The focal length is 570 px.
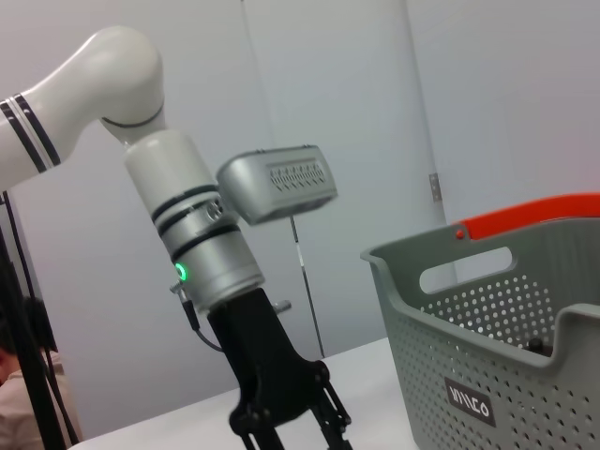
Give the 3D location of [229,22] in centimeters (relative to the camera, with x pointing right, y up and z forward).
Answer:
(-12.0, 32.1, 89.7)

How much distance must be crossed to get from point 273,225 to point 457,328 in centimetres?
56.8

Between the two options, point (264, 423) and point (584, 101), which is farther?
point (584, 101)

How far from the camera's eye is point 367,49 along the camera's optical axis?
36.24 inches

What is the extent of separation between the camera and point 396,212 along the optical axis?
95.3cm

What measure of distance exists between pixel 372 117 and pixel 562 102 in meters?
0.341

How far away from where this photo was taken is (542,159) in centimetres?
69.6

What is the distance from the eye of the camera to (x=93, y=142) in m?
0.891

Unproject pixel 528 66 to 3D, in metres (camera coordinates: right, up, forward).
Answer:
(0.267, 0.193, 0.687)

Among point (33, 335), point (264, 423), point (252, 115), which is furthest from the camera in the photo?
point (33, 335)

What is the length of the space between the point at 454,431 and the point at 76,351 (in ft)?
2.228

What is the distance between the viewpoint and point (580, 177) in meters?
0.643

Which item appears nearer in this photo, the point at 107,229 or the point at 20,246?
the point at 107,229

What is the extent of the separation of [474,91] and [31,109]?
57.2cm

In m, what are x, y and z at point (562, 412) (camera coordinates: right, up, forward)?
(0.143, -0.103, 0.320)

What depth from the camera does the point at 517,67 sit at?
0.704 m

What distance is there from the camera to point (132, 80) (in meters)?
0.456

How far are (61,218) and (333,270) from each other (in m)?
0.442

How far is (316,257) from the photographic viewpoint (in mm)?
951

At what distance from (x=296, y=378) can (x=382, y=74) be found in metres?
0.622

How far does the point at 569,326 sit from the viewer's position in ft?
0.949

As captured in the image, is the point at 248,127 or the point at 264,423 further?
the point at 248,127

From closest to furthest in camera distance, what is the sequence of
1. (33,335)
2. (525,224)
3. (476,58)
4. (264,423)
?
1. (264,423)
2. (525,224)
3. (476,58)
4. (33,335)
